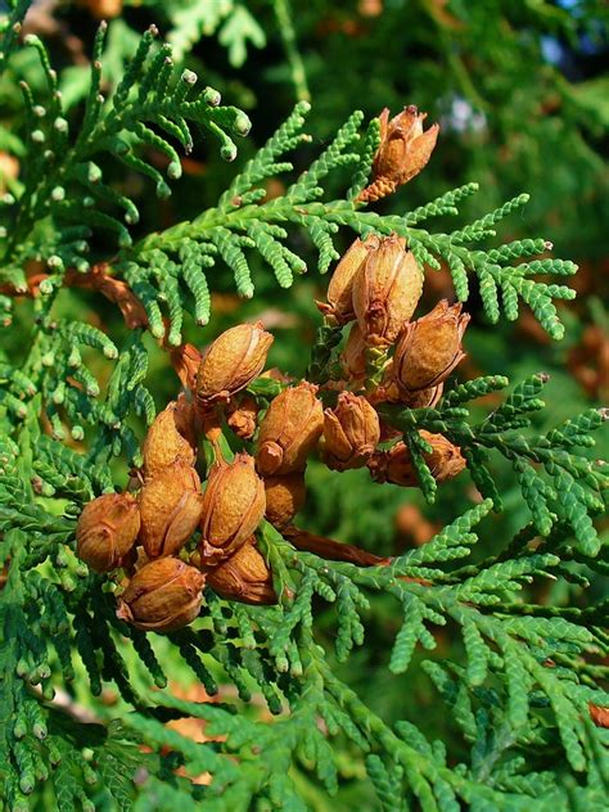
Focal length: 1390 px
(1) Any idea how wide the cluster of brown cones is? Round it.
Solution: 3 centimetres
(2) Tell me the distance from the viewpoint to the dried cone at <387, 292>. Round it.
Solution: 14 centimetres
(3) Measure the brown seed cone at <230, 506> for me, longest side. Round it.
Solution: 1 centimetre
(4) I'd like the distance from the camera to the cluster of brown cones. Round it.
Solution: 14 centimetres
(5) So how long's the cluster of brown cones? Round it.
Solution: 6 centimetres
(6) narrower than 2 centimetres, the brown seed cone at <230, 506>? Reply YES or NO.
Solution: YES
